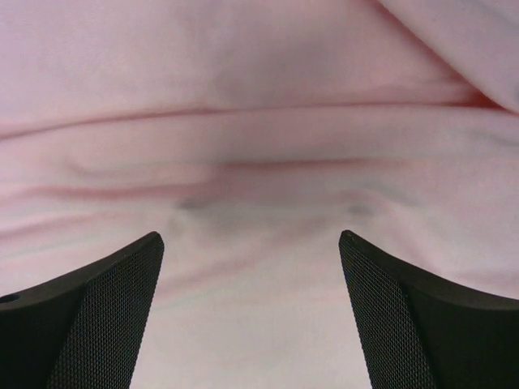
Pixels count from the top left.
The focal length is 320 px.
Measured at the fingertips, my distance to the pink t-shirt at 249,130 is 2 inches.
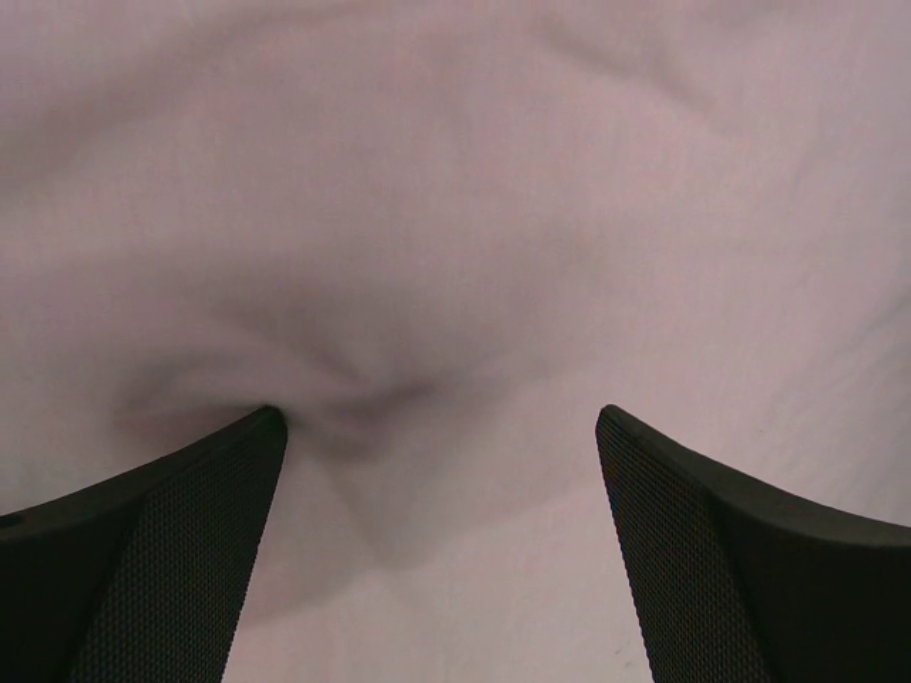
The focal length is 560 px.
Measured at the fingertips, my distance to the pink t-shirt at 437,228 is 2 inches.
